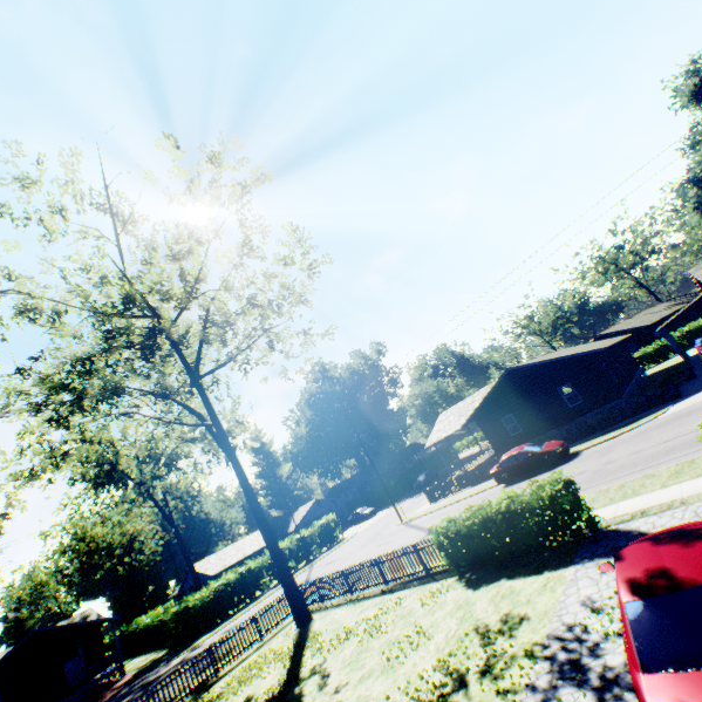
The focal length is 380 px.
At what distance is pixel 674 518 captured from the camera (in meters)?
9.29

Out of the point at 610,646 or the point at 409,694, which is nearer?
the point at 610,646

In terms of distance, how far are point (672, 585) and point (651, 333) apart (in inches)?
2250

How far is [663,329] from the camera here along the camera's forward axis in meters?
33.4

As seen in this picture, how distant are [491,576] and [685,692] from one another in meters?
9.06

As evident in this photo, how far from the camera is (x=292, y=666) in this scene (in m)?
13.2

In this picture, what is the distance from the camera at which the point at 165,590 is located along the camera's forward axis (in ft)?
231

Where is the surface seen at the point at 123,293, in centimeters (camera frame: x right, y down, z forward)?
(-1069, -267, 1769)

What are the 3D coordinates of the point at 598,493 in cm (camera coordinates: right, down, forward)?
(891, 517, 1342)

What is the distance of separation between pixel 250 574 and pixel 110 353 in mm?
26408

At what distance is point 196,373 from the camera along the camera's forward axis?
19.1 meters

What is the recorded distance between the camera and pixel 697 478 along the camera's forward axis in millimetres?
10480

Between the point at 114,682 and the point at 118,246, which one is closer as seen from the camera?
the point at 118,246

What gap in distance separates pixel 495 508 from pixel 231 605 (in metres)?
30.9

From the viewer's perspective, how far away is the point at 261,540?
5305 cm

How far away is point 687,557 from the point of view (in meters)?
4.74

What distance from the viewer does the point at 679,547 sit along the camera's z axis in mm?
5002

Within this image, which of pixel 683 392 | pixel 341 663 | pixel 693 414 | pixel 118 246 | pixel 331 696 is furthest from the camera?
pixel 683 392

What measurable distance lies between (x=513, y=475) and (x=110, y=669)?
36.5m

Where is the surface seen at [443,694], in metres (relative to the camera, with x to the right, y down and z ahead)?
(1.87, 6.94, 7.45)

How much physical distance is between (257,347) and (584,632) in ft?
64.9

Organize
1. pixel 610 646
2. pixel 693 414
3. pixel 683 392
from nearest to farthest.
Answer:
pixel 610 646 < pixel 693 414 < pixel 683 392

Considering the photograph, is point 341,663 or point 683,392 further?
point 683,392
